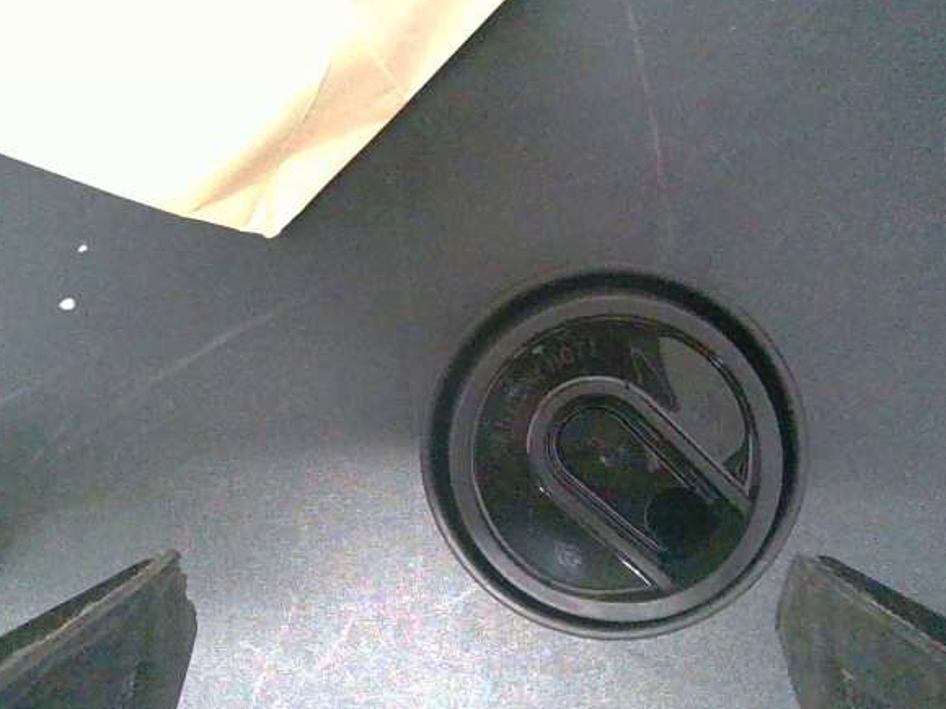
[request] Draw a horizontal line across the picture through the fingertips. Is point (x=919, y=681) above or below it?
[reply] Below
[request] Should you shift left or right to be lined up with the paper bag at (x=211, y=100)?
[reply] left
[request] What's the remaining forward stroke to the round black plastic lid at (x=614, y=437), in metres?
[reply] 0.050
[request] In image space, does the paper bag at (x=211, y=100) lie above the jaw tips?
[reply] Yes
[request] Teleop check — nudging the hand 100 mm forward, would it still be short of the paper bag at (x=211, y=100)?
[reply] No
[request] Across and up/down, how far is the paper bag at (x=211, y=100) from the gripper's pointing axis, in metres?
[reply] left: 0.053, up: 0.065
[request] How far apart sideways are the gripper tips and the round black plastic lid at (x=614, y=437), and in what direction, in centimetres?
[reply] right: 2.9
